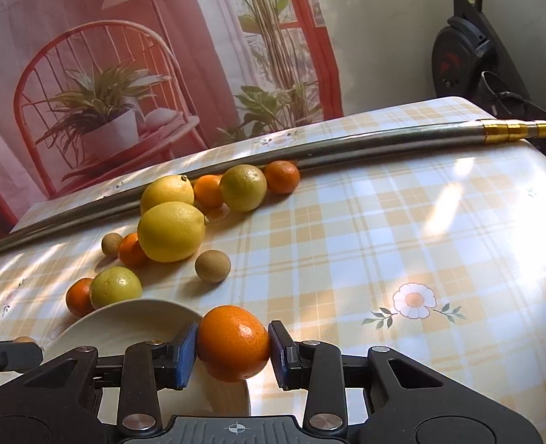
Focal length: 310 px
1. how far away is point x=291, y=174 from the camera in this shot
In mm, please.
Looks like 316 millimetres.
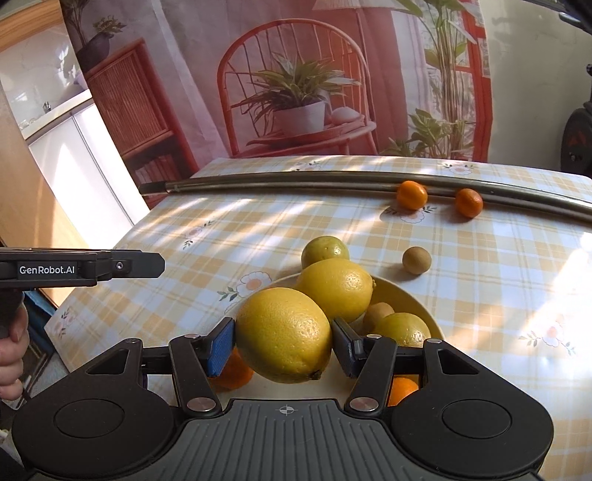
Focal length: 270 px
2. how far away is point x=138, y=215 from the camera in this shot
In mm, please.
Looks like 1279 millimetres.
